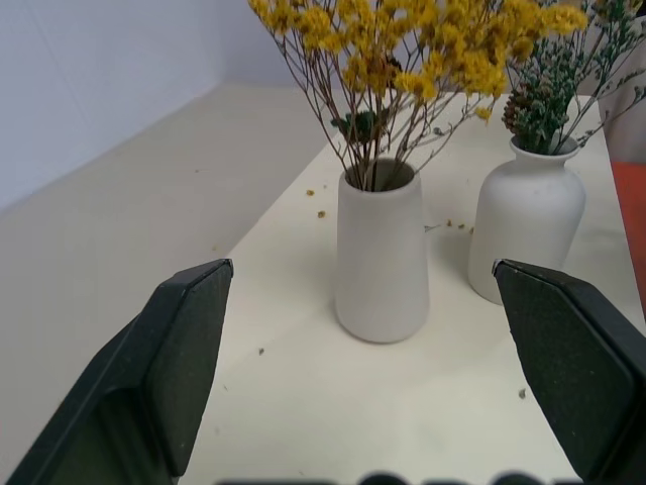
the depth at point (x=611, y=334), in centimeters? 6.5 cm
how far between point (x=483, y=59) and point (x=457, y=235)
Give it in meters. 0.271 m
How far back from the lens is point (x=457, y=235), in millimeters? 420 mm
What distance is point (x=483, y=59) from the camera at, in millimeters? 169 mm
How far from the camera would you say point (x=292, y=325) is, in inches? 14.0 in
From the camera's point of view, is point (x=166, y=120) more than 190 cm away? no
